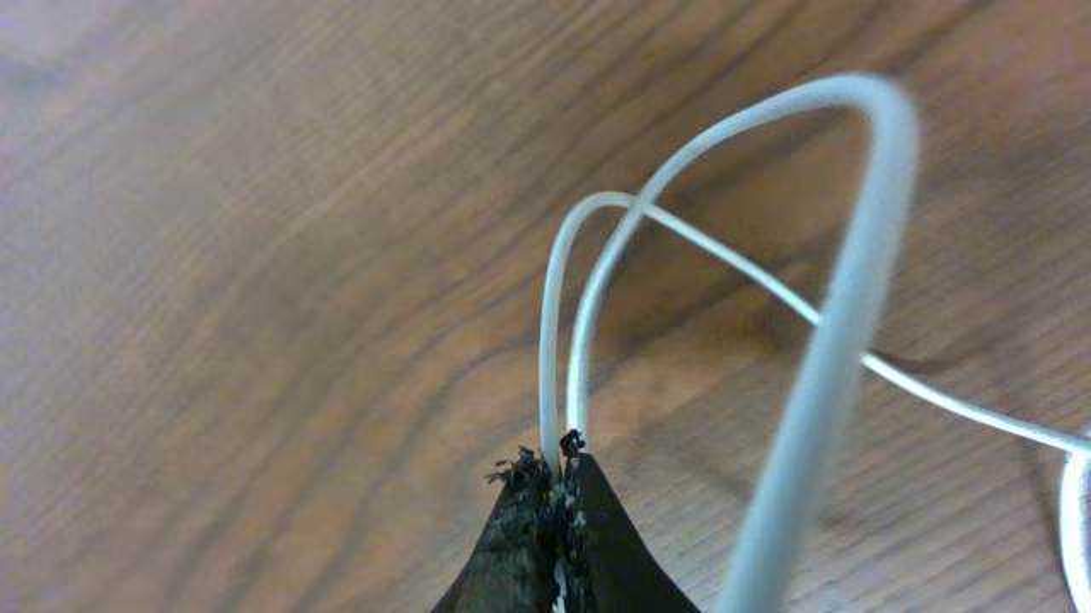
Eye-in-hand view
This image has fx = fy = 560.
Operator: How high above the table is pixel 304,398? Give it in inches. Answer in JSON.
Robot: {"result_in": 0.0}
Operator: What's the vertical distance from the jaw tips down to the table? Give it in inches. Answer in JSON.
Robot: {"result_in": 2.7}
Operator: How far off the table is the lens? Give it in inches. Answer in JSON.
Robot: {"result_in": 6.3}
